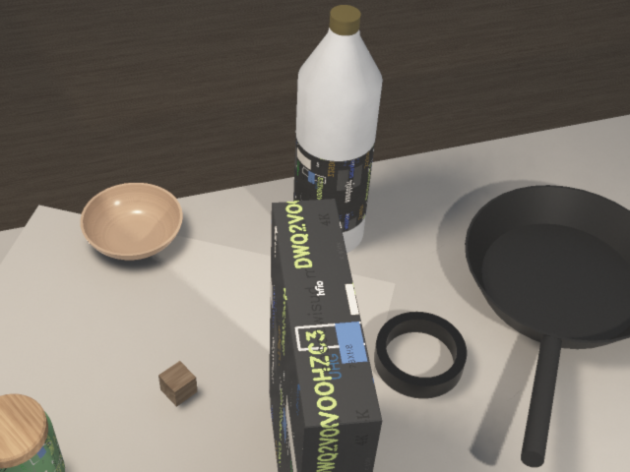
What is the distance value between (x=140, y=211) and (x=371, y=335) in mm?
327

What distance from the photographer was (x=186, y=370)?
3.098ft

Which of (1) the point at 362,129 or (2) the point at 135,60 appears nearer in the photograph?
(1) the point at 362,129

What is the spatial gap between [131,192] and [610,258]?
0.588 metres

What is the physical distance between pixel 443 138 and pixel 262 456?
170.1 centimetres

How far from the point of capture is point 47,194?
7.483 feet

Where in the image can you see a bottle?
(338, 123)

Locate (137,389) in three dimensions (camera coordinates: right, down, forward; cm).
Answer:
(-18.6, 16.1, 95.8)

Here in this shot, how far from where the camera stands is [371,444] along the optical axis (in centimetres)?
63.5

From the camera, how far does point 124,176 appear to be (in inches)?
91.95

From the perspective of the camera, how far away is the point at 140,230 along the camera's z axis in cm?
110.5

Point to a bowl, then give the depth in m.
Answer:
(131,220), 1.115 m

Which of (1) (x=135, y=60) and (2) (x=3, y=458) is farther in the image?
(1) (x=135, y=60)

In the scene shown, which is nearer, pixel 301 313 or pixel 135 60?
pixel 301 313

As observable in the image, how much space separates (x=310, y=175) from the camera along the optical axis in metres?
1.010

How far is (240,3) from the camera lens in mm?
2886

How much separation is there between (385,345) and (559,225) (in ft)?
1.016

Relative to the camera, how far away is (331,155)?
977mm

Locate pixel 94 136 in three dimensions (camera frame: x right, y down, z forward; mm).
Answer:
(-587, -266, 2434)
